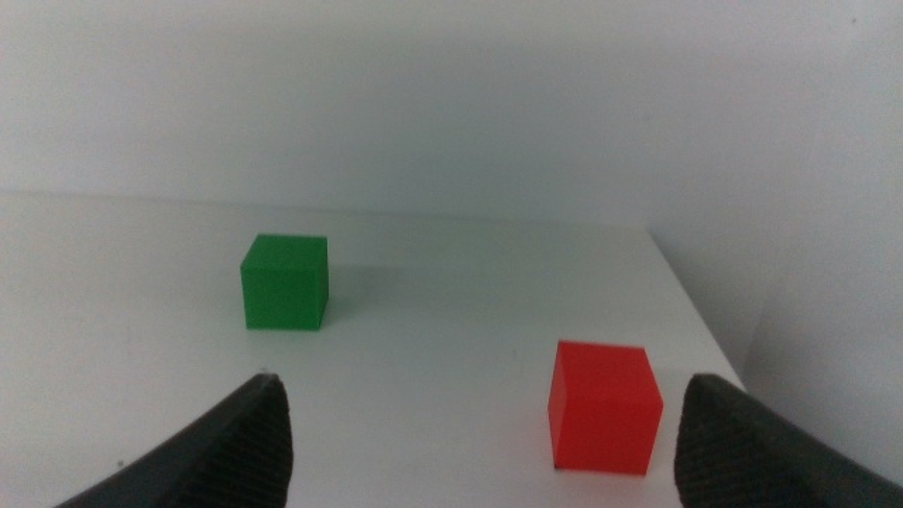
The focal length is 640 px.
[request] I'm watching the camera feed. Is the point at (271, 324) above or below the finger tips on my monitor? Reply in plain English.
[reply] In the image, the point at (271, 324) is above the finger tips.
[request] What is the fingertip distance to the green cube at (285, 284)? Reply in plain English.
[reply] It's 13.4 inches.
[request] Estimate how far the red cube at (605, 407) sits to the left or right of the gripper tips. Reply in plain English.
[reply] About 2.9 inches right.
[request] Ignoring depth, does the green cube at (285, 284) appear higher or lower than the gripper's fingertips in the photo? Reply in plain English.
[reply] The green cube at (285, 284) is higher in the photo.
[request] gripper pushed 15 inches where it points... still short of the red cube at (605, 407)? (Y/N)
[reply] N
